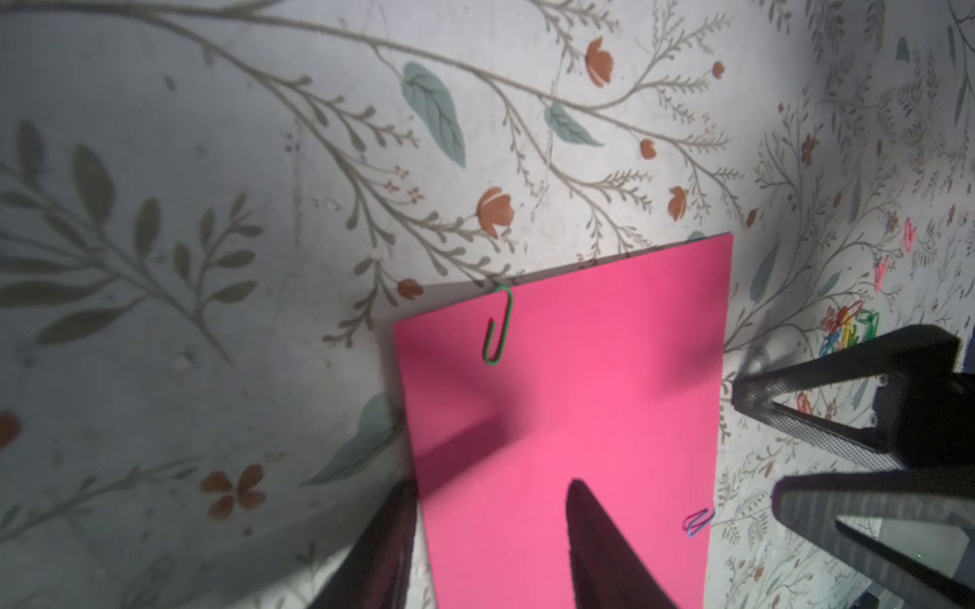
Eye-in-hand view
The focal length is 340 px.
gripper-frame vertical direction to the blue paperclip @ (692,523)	down
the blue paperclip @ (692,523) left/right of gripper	right
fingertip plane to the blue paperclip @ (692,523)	5 centimetres
